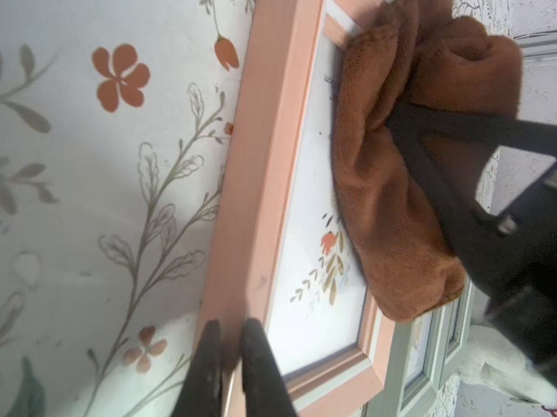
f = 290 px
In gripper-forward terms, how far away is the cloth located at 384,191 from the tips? 5.8 centimetres forward.
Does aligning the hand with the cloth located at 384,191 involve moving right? yes
